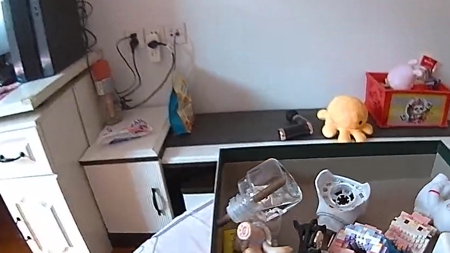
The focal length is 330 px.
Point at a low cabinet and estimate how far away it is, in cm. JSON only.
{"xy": [248, 127], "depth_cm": 123.1}
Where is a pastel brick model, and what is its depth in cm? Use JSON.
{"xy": [354, 252], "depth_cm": 26.4}
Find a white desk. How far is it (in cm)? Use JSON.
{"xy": [5, 122], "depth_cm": 78.9}
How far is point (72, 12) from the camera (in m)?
0.990
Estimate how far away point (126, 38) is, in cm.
117.5
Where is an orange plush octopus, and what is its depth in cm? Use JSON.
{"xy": [346, 116], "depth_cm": 109.2}
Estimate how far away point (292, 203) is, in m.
0.266
